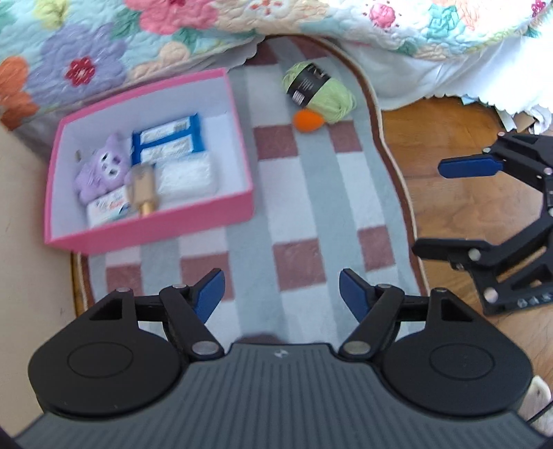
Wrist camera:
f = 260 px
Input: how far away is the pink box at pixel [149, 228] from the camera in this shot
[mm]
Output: Approx. 281 mm.
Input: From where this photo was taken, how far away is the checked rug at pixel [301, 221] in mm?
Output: Approx. 371 mm.
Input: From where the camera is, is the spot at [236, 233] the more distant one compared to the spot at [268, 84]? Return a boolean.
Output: False
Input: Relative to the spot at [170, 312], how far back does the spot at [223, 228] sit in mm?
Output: Approx. 279 mm.
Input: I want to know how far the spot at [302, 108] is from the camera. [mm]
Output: Approx. 433 mm.
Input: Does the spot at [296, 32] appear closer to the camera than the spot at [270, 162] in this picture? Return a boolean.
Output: True
